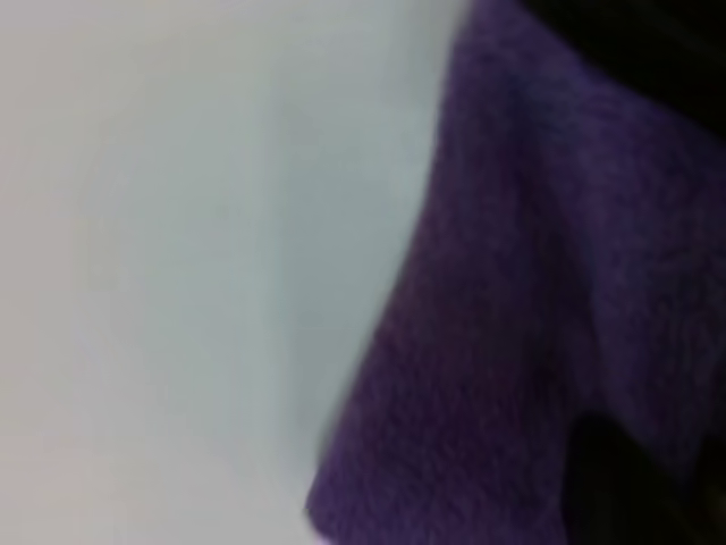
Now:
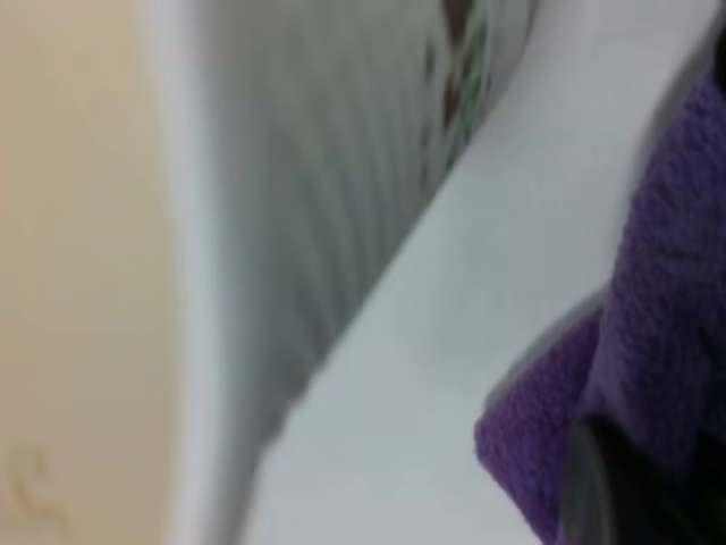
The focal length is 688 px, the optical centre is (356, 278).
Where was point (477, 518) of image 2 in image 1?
out of view
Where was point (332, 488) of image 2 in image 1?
out of view
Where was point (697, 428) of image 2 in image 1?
on the gripper
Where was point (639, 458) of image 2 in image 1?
on the gripper
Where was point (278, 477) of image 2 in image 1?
out of view
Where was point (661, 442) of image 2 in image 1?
on the gripper
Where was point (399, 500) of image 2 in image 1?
out of view
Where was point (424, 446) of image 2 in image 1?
out of view
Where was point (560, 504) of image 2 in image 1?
on the gripper
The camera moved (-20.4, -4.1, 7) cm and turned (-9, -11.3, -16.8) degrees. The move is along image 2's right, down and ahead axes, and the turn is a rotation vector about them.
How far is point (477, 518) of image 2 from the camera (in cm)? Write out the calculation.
In image 1: out of view, so can't triangulate
Depth ≈ 17.8 cm
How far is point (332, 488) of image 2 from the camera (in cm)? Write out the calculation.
In image 1: out of view, so can't triangulate
Depth ≈ 19.5 cm
